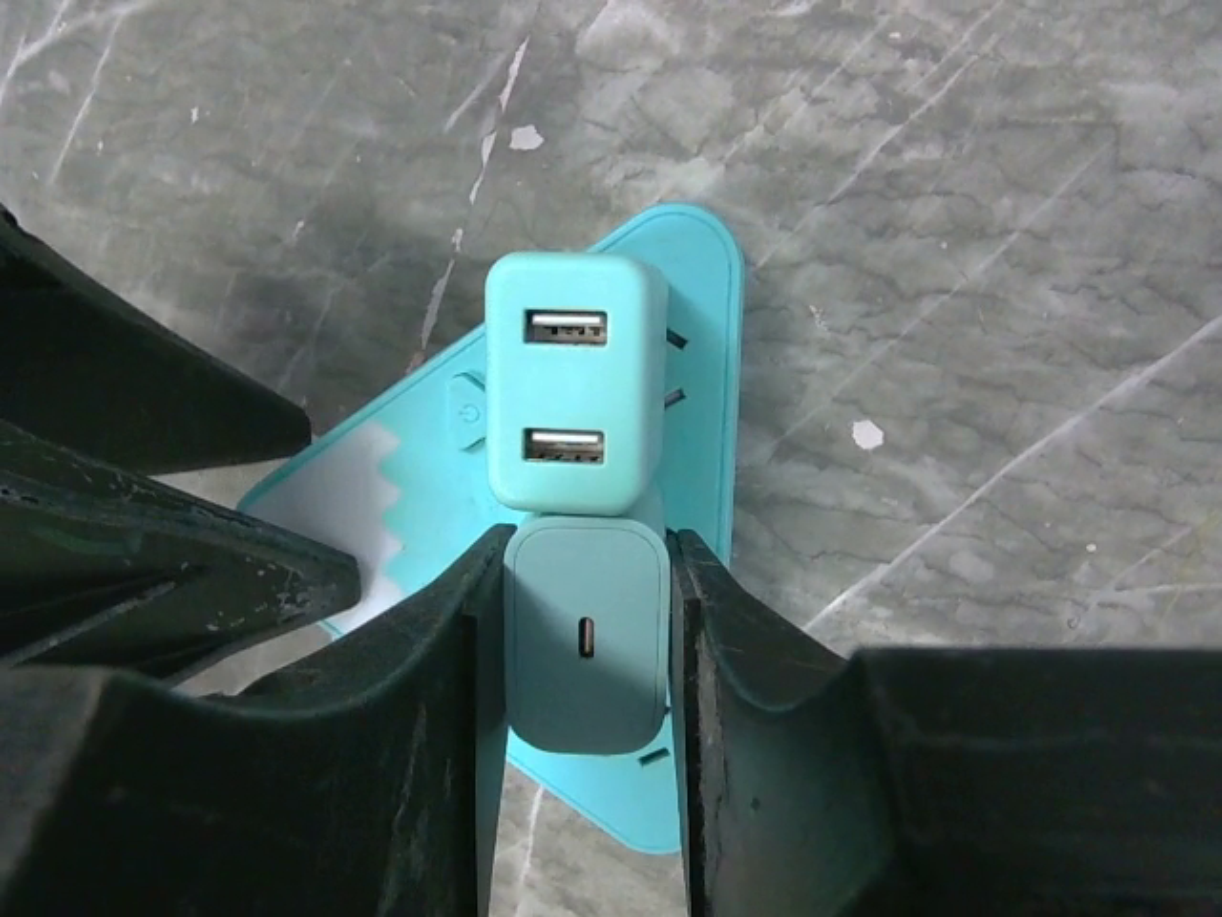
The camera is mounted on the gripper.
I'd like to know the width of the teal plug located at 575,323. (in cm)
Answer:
2.7 centimetres.
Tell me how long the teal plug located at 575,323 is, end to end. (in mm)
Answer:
39 millimetres.
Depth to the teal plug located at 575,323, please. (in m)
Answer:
0.112 metres.
